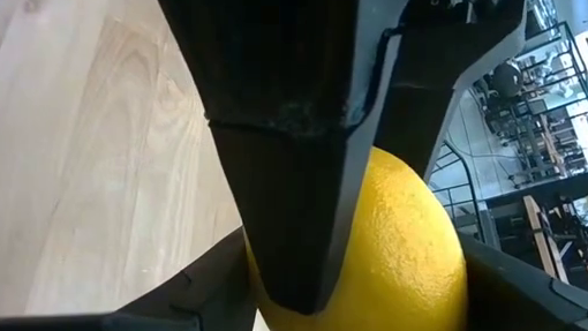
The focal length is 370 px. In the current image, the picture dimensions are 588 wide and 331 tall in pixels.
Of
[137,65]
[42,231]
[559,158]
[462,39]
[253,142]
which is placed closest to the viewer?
[253,142]

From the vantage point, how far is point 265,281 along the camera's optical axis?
79 millimetres

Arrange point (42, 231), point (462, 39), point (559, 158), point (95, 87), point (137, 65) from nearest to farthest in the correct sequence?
1. point (462, 39)
2. point (42, 231)
3. point (95, 87)
4. point (137, 65)
5. point (559, 158)

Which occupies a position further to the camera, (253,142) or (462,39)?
(462,39)

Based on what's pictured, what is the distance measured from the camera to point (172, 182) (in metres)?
0.280

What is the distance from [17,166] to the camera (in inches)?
8.21

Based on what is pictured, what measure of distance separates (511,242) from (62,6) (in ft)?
9.109

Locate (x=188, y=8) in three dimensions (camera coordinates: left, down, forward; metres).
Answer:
(0.017, -0.026, 0.064)

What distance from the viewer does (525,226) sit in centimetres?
234.0

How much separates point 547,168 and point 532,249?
6.591 feet

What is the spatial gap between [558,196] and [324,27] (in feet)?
12.285

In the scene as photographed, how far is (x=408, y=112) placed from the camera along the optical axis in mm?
118

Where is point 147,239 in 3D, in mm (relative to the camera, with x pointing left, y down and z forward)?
(97, 49, 252)

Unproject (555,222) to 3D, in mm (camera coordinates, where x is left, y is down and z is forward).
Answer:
(-2069, 446, 2781)

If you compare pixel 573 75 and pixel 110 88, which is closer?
pixel 110 88

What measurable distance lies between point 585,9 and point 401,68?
16.124 feet

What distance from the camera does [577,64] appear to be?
370.9 cm

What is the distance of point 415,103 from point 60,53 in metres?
0.229

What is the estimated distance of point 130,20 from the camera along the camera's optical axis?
294mm

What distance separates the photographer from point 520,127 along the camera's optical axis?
401.3 cm

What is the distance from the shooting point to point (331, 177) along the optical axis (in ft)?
0.208

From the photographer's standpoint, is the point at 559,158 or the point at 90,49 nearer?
the point at 90,49

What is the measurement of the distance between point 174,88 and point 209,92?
0.255m
